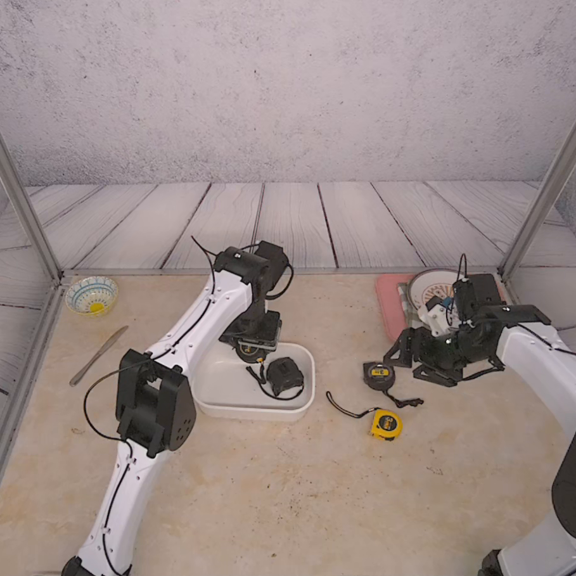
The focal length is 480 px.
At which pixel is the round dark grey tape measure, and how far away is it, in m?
(379, 376), 0.993 m
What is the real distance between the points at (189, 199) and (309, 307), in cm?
38.5
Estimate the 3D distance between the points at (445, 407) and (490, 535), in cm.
24.8
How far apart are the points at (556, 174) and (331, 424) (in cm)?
72.7
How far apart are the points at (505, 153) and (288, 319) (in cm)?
59.8
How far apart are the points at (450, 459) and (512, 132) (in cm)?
67.7
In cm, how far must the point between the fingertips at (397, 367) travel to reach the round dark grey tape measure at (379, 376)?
11.4
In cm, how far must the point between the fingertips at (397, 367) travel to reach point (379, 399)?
13.6
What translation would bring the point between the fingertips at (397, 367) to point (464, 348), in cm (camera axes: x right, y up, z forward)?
5.9, 4.9, -14.8
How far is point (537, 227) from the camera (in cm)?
113.8
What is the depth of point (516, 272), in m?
1.25
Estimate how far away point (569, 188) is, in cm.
104.0
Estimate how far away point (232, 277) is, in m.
0.70
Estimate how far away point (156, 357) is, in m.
0.61
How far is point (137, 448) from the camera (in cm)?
63.1
